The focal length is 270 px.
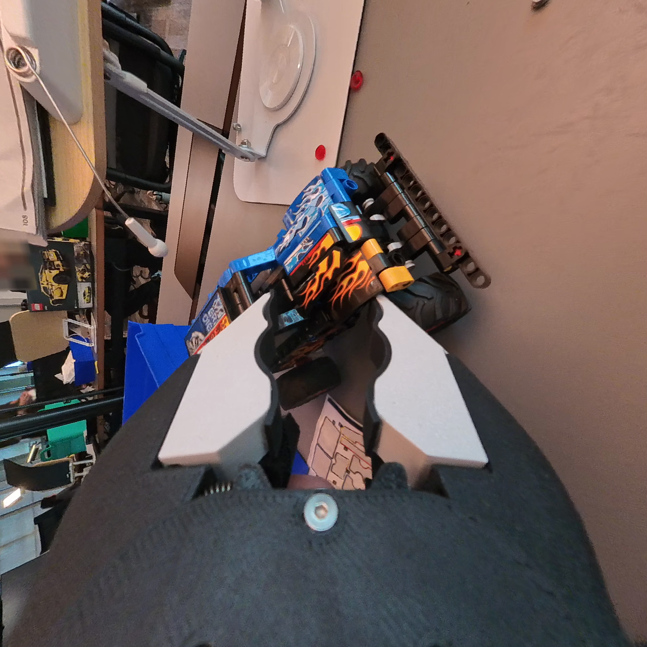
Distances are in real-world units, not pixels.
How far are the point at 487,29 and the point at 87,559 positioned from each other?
26.1cm

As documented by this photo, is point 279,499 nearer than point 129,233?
Yes

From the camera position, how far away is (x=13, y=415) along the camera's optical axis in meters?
1.894

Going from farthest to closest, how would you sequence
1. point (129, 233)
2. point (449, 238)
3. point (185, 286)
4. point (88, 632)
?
point (129, 233) → point (185, 286) → point (449, 238) → point (88, 632)

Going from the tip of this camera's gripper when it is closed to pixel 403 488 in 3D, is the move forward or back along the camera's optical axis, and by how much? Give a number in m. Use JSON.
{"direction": "back", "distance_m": 0.096}

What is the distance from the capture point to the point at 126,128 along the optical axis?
104.4cm

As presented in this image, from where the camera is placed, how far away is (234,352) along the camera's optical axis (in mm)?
92

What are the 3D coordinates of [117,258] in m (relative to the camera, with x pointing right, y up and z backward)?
(-1.128, 0.353, -1.487)

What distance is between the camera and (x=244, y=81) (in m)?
0.300

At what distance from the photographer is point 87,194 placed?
0.154 meters

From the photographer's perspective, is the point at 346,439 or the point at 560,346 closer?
the point at 560,346

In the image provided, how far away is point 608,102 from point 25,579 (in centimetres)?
792.4

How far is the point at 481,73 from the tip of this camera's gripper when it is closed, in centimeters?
15.3

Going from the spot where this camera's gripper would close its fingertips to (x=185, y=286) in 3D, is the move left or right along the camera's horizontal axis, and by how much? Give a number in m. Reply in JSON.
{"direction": "left", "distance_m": 0.242}

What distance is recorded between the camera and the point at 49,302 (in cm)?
143.9

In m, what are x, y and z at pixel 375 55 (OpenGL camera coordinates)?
(0.037, 0.193, -0.195)

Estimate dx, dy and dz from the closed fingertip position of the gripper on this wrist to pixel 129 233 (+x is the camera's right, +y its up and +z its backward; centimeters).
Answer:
(-188.3, 85.6, -248.3)

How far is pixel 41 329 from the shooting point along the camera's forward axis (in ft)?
5.004

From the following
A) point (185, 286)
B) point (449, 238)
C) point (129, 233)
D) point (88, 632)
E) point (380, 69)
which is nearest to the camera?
point (88, 632)

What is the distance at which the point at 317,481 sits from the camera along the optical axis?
0.821 ft

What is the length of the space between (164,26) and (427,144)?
10.826 ft

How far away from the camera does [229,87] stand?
0.330m

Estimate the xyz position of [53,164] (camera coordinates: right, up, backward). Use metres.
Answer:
(-0.147, 0.087, -0.148)

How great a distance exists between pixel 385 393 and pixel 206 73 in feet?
1.610

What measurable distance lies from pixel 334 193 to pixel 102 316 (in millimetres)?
1935

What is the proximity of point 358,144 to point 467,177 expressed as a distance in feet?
0.304

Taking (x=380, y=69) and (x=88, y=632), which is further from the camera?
(x=380, y=69)
